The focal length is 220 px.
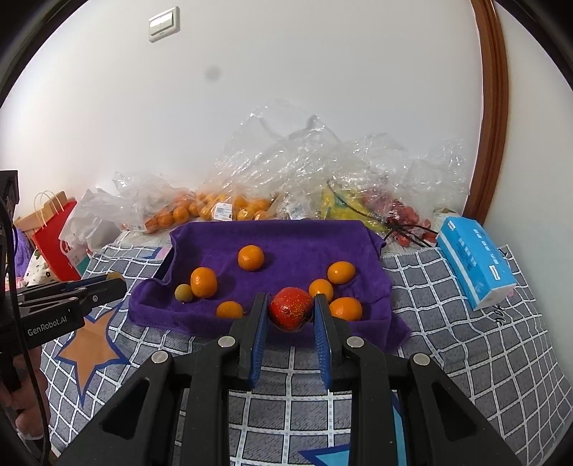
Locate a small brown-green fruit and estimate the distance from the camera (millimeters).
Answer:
(183,292), 282 millimeters

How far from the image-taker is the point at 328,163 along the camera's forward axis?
384 mm

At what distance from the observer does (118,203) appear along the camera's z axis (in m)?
0.320

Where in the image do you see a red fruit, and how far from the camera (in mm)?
(290, 312), 107 mm

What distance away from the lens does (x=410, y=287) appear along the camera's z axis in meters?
0.290

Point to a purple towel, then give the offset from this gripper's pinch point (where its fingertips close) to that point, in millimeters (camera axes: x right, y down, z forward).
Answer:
[297,244], offset (11, -36, 252)

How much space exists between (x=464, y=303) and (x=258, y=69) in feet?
1.838

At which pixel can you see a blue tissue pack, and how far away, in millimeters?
(476, 261), 233 millimeters

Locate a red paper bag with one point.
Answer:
[57, 247]

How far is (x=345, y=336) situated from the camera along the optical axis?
0.275 feet

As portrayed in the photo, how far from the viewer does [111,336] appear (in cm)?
22.4

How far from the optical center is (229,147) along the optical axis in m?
0.397

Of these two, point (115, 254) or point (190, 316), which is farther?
point (115, 254)

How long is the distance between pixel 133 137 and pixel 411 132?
2.295 ft

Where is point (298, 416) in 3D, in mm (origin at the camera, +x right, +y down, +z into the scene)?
(8, 171, 171)

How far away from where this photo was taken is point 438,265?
300mm

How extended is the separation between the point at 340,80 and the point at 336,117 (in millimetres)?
83

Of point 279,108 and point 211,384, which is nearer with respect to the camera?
point 211,384

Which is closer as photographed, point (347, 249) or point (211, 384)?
point (211, 384)

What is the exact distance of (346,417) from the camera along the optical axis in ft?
0.540

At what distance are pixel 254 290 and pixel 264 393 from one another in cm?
14.7

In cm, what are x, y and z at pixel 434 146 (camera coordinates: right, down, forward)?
(34.3, -23.2, 40.7)
